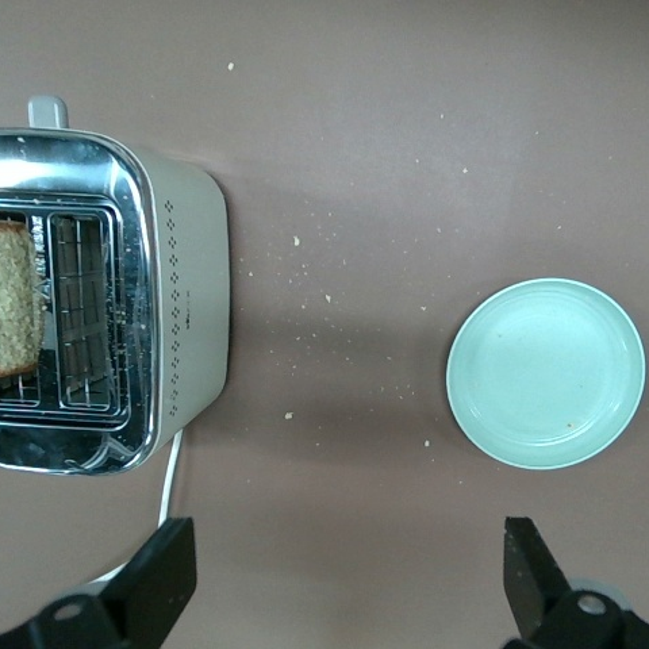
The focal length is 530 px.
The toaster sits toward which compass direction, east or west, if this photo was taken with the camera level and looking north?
west

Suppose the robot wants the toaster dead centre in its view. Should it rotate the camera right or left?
left

